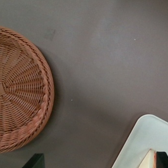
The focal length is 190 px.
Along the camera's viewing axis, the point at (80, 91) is 49.4 centimetres out.
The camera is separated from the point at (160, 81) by 46.1 centimetres.
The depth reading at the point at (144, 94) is 46.9 centimetres.
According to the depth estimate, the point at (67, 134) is 50.5 centimetres from the camera.
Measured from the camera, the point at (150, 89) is 46.6 centimetres away.
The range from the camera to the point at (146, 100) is 46.9 centimetres.
